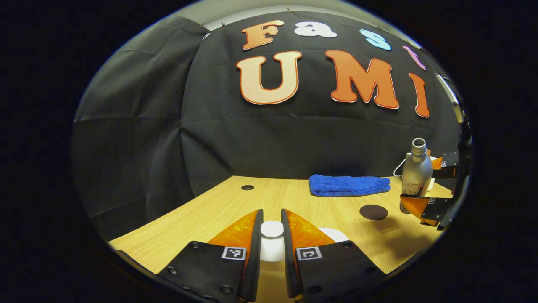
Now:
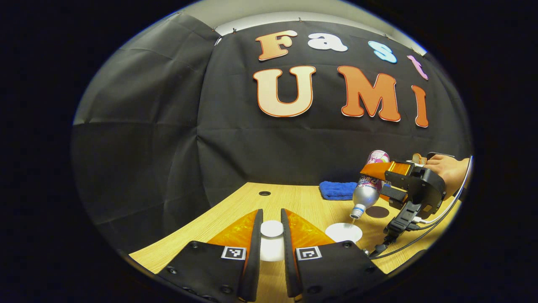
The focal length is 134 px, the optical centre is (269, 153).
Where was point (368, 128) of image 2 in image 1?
[363, 116]
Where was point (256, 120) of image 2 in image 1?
[239, 109]
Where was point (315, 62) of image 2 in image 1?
[302, 48]
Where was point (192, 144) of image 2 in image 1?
[176, 136]
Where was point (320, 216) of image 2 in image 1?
[305, 213]
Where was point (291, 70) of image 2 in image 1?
[275, 56]
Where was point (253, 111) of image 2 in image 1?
[236, 100]
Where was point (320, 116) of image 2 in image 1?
[308, 103]
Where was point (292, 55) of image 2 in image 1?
[277, 42]
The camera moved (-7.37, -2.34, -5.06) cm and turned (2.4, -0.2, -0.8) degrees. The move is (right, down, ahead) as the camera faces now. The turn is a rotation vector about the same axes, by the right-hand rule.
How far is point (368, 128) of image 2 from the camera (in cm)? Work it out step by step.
In image 1: (363, 116)
Lens distortion: too large to triangulate
Estimated depth ≈ 52.7 cm
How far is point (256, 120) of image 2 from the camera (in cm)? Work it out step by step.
In image 1: (239, 109)
Lens distortion: too large to triangulate
Estimated depth ≈ 67.5 cm
